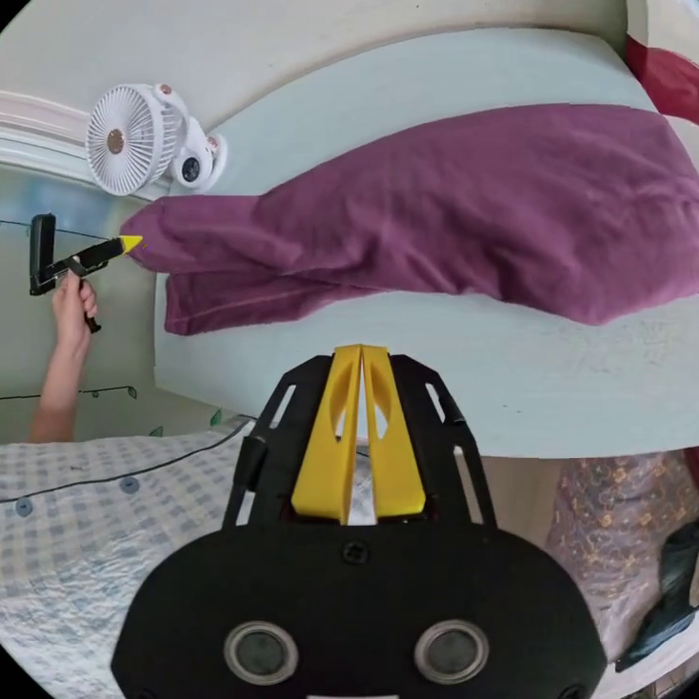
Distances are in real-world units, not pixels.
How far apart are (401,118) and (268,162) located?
0.246 m

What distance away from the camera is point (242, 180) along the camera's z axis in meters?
0.428

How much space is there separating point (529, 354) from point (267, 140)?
0.548 m

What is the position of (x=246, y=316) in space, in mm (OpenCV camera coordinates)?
(-165, -52, 405)

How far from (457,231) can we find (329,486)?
0.899ft

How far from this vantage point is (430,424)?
79 mm

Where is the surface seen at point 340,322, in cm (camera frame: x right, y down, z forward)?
(-1.2, -3.5, 34.3)

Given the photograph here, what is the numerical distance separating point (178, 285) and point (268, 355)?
11.69 inches

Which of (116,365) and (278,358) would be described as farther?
(116,365)

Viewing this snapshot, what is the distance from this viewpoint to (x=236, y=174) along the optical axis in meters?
0.435

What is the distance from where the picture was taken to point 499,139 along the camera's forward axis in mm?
214

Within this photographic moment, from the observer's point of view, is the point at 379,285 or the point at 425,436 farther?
the point at 379,285

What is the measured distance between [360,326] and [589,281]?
0.865 feet

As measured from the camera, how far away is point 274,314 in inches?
14.80

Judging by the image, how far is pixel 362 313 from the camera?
328mm

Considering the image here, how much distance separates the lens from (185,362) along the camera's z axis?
21.11 inches

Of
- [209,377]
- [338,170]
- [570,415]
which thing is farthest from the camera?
[209,377]

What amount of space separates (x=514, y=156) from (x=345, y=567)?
35.2 centimetres

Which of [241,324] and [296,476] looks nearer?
[296,476]

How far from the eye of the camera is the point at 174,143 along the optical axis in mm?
328

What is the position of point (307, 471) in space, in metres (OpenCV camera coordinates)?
(-0.012, 0.033, 0.068)

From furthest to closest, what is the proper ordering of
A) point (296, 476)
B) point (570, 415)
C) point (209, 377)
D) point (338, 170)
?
1. point (209, 377)
2. point (338, 170)
3. point (570, 415)
4. point (296, 476)

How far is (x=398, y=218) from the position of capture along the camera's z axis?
0.905 ft
